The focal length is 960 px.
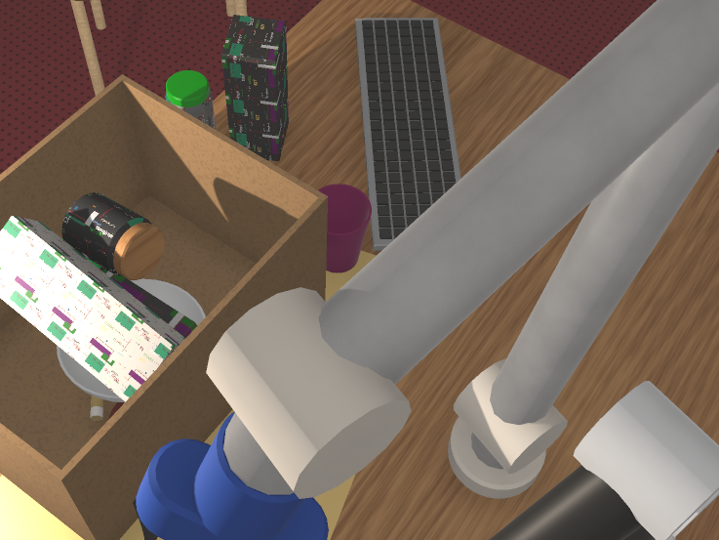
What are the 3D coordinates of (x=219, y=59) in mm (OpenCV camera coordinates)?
(-401, -602, 2755)

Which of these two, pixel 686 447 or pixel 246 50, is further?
pixel 246 50

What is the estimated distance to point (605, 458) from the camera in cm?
69.1

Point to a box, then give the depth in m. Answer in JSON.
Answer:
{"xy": [76, 305], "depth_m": 0.982}

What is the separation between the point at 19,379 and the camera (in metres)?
1.149

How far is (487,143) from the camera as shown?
1.391 m

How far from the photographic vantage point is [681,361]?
3.953 feet

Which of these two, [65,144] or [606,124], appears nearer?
[606,124]

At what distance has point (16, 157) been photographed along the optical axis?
8.281 ft

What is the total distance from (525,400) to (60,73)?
2115 mm

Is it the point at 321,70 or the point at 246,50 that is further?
the point at 321,70

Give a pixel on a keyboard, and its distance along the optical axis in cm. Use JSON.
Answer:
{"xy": [404, 121], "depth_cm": 138.4}

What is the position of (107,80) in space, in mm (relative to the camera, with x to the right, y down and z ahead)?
(-702, -528, 2690)

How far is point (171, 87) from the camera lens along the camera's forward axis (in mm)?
1249

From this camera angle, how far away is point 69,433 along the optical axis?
3.654 ft

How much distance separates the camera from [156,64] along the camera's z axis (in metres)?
2.731

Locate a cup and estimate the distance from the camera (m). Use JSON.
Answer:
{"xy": [343, 220], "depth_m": 1.253}

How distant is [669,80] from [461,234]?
0.155m

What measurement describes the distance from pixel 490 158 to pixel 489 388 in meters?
0.480

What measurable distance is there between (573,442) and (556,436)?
108 mm
